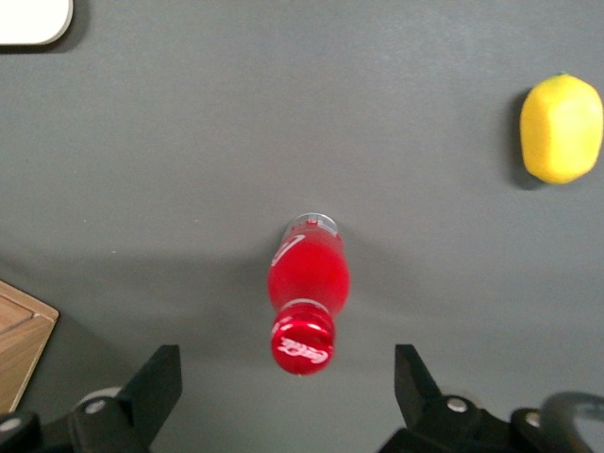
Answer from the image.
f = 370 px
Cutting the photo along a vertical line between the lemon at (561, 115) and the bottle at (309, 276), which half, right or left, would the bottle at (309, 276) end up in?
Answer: left
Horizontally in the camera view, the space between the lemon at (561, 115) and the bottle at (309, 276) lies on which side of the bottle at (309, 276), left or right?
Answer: right
